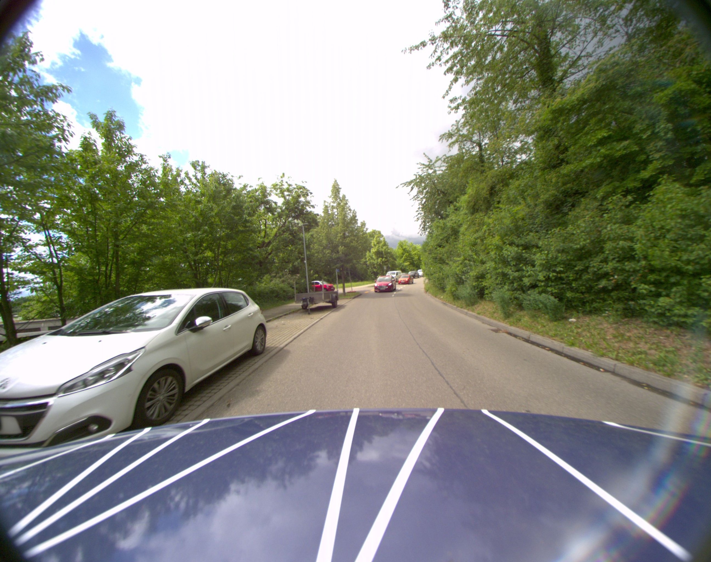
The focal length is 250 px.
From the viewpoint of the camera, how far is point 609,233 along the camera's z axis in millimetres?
4761

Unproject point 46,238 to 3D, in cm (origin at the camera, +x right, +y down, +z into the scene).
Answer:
(-918, -133, 738)

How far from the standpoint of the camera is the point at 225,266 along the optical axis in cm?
1281

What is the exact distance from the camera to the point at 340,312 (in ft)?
41.3

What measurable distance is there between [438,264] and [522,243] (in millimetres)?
8056

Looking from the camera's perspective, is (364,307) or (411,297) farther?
(411,297)

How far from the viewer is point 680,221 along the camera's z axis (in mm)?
3413

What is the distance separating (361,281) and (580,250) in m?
41.1

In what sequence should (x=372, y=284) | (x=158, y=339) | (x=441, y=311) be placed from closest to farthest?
1. (x=158, y=339)
2. (x=441, y=311)
3. (x=372, y=284)

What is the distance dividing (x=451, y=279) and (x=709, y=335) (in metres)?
8.88

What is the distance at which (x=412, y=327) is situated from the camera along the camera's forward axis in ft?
28.1

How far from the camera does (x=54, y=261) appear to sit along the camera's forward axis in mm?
7347

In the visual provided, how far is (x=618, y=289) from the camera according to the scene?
14.3ft

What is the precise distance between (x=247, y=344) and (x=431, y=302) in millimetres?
13218

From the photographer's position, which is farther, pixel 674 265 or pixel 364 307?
pixel 364 307

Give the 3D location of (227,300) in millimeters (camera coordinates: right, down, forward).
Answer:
(-2396, 306, 4624)

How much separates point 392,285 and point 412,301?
26.6 ft

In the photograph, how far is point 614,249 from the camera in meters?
4.67

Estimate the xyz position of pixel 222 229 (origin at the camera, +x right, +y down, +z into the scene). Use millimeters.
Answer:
(-7054, -2840, 13128)

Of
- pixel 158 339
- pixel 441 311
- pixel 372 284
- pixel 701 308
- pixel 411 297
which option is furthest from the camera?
pixel 372 284

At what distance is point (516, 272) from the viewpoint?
7.22m

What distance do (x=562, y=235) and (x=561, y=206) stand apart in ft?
4.15

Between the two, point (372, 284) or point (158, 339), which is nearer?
point (158, 339)
